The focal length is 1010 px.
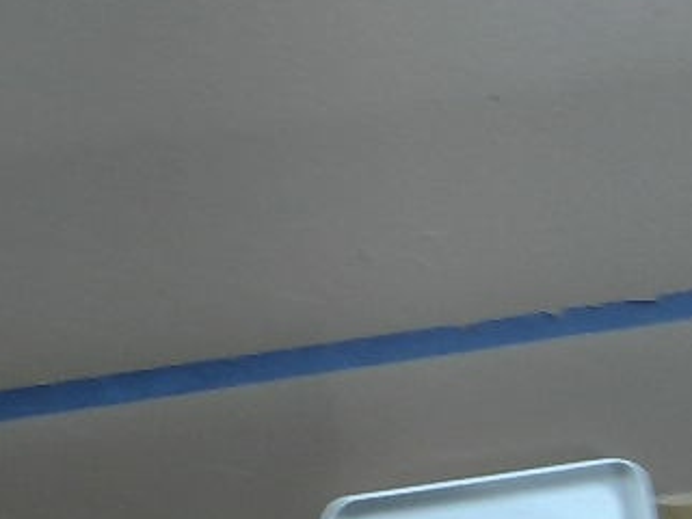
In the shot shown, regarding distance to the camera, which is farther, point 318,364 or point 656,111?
point 656,111

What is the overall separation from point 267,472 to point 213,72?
0.127 m

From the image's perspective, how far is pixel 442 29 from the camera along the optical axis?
33.3 centimetres

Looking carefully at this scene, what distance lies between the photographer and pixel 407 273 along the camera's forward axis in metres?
0.320

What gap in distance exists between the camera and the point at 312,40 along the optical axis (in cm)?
32.7

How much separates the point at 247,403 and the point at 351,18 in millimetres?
128

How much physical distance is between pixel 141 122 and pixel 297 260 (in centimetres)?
6.5

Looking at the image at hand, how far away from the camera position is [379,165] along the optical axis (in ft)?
1.063

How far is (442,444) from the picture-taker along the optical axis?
0.314 metres

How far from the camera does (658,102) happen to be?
33.8 centimetres

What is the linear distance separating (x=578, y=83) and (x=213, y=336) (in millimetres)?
146

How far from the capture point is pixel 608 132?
1.096 ft

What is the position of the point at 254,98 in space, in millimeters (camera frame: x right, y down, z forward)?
(-29, -51, 322)

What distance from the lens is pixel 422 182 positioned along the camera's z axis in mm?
325

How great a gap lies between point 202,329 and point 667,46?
0.181 meters

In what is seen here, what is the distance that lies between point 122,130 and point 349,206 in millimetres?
75

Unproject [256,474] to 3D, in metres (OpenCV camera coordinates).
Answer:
(-0.027, 0.066, 0.306)

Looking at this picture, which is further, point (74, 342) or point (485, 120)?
point (485, 120)

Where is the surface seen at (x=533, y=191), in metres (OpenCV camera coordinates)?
(0.061, -0.022, 0.329)

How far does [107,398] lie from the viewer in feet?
1.004

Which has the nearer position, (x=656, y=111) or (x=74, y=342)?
(x=74, y=342)
